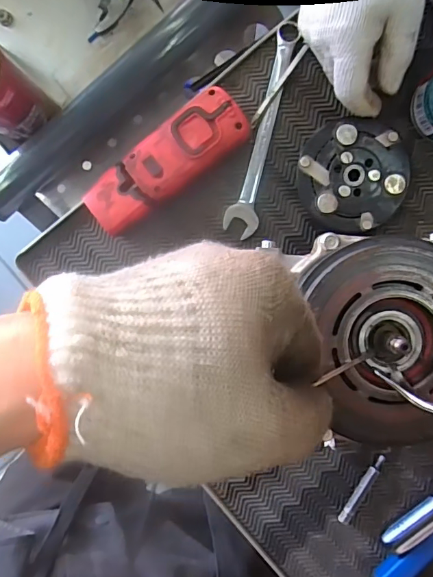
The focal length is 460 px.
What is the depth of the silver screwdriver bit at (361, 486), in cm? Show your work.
Edge pixels: (383, 455), (341, 523)
Real size across the view ≈ 7.7 cm
Apparent size = √((383 − 341)² + (523 − 455)²) = 80 px
Depth = focal length × real size ÷ apparent size = 460 × 7.7 ÷ 80 = 44.3 cm
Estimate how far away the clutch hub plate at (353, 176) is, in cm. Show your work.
Edge pixels: (353, 118), (353, 234)
Real size across the view ≈ 10.5 cm
Apparent size = 234 − 118 = 116 px
Depth = focal length × real size ÷ apparent size = 460 × 10.5 ÷ 116 = 41.6 cm
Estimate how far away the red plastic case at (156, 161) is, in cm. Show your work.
Edge pixels: (91, 214), (237, 104)
Real size across the view ≈ 16.8 cm
Apparent size = √((237 − 91)² + (214 − 104)²) = 183 px
Depth = focal length × real size ÷ apparent size = 460 × 16.8 ÷ 183 = 42.2 cm
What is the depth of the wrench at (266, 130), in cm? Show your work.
Edge pixels: (288, 21), (241, 241)
Real size across the view ≈ 21.1 cm
Apparent size = √((288 − 241)² + (241 − 21)²) = 225 px
Depth = focal length × real size ÷ apparent size = 460 × 21.1 ÷ 225 = 43.1 cm
